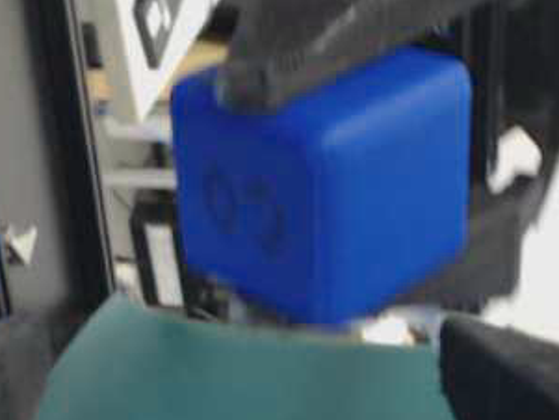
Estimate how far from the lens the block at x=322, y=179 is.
202 millimetres
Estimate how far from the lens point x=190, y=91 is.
217 millimetres
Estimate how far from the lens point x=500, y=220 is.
266 millimetres
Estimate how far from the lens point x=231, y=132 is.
211 millimetres
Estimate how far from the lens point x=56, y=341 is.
833 millimetres
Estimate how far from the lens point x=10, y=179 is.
749 millimetres
